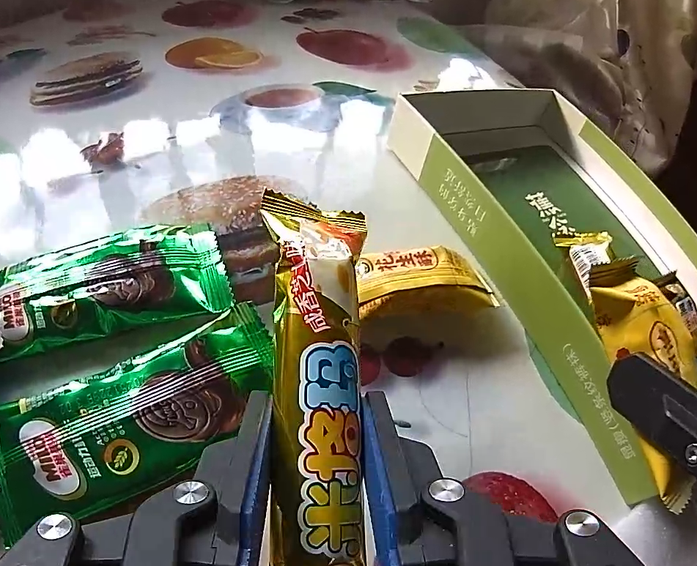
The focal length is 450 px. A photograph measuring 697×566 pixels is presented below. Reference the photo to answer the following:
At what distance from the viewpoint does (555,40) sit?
54.3cm

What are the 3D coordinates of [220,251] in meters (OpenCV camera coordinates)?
(-0.058, -0.015, 0.200)

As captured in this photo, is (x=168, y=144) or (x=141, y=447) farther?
(x=168, y=144)

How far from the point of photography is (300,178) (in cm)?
23.9

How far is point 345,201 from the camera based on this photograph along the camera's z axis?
9.16 inches

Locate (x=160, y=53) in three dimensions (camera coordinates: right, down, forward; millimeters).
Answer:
(-151, -192, 314)

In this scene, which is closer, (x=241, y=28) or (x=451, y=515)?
(x=451, y=515)

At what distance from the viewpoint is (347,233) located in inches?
5.41

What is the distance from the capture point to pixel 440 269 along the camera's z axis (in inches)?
7.43

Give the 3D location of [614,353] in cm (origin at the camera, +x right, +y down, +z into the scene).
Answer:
(8.1, 2.1, 11.9)

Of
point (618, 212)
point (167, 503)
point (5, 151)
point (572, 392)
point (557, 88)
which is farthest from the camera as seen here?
point (557, 88)

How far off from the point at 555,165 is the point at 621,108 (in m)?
0.42

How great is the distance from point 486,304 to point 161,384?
0.14 m

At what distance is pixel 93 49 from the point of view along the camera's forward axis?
31.2 cm

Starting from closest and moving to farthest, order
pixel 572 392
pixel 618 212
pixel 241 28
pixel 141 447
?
pixel 141 447 → pixel 572 392 → pixel 618 212 → pixel 241 28

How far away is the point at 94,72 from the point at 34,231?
0.17 metres

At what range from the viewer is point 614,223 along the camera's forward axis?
26.4cm

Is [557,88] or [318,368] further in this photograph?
[557,88]

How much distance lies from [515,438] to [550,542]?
0.11 m

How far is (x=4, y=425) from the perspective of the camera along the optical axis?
0.399 feet

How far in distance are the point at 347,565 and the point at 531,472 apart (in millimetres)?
105

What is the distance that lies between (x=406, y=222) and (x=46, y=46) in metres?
0.38

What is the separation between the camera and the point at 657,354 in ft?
0.35
